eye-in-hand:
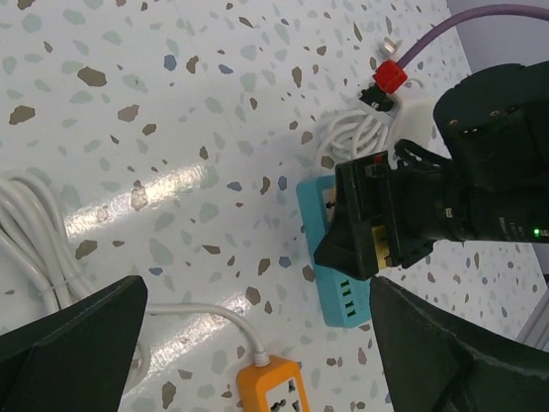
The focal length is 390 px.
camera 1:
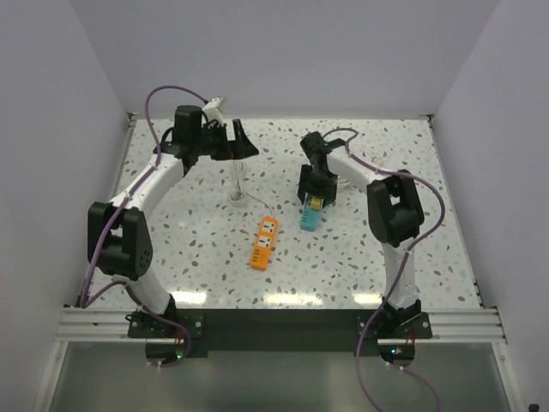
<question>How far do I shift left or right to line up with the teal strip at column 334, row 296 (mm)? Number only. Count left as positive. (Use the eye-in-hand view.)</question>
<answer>-68</answer>
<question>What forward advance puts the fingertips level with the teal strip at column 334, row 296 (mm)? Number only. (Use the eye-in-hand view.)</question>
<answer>122</answer>
